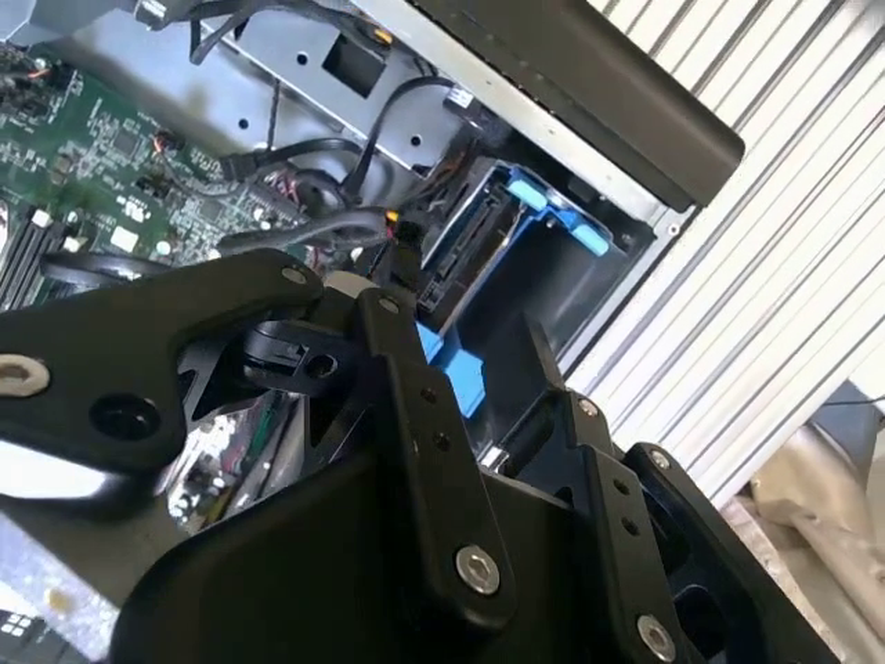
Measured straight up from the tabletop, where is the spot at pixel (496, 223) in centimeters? 14.3
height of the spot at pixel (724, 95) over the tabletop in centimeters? 0.0
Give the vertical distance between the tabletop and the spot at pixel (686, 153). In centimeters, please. 16.4
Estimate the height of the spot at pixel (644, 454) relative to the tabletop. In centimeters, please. 27.1
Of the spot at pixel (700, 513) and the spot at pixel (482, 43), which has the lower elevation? spot at pixel (482, 43)
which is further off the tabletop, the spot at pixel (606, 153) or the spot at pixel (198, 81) spot at pixel (606, 153)
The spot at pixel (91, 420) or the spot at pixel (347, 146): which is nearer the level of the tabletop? spot at pixel (347, 146)
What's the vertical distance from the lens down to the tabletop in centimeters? 36.4
